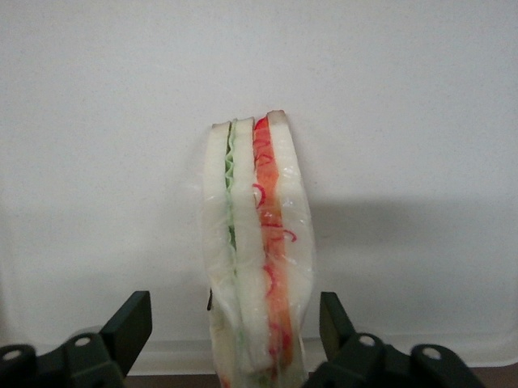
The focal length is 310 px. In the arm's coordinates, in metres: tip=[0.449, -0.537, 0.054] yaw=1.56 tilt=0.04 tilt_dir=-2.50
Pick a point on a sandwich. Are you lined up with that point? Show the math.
Sandwich: at (255, 242)
Where the gripper would land: (237, 298)
Error right in the image ≈ 0.011 m
Error up in the image ≈ 0.032 m
Image right, in the arm's axes = (cos(yaw), sin(yaw)) = (cos(1.56), sin(1.56)) = (0.011, 1.000)
Image up, in the arm's axes = (-sin(yaw), cos(yaw)) = (-1.000, 0.011)
Move = error right × image right + error up × image up = 0.011 × (0.011, 1.000) + 0.032 × (-1.000, 0.011) = (-0.032, 0.011) m
New position = tip + move = (0.449, -0.537) + (-0.032, 0.011) = (0.417, -0.526) m
Distance to move = √((-0.032)² + 0.011²) = 0.034 m
Lined up (within 0.02 m)? 0.034 ≥ 0.02, so no
